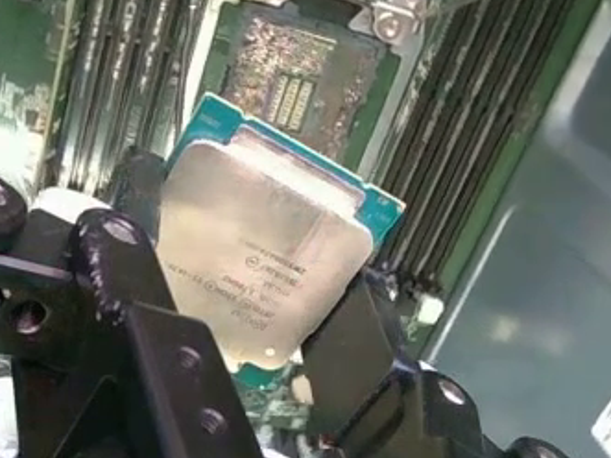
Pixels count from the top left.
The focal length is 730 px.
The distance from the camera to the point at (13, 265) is 3.8 inches.
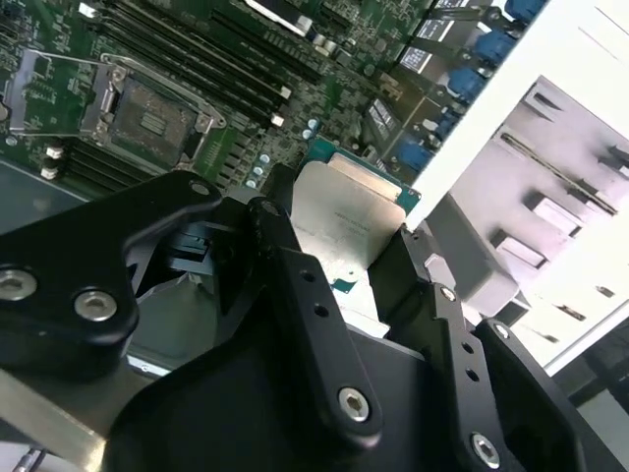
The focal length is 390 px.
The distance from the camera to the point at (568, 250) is 15.4 inches.
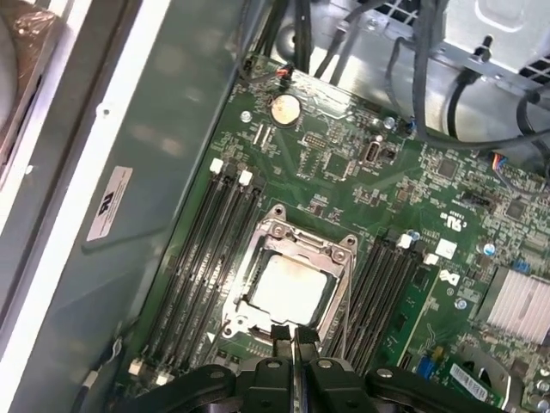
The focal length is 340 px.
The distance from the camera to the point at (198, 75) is 6.7 inches.
